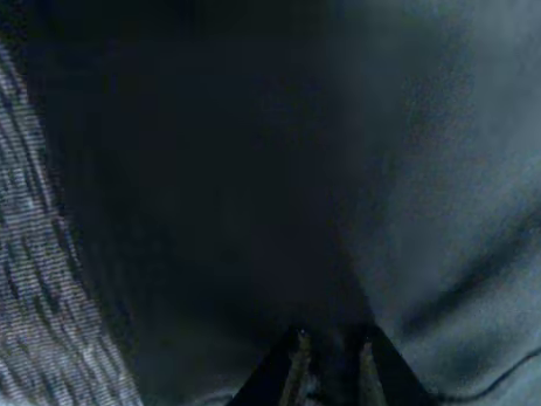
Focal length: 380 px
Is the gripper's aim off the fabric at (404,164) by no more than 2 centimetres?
No.
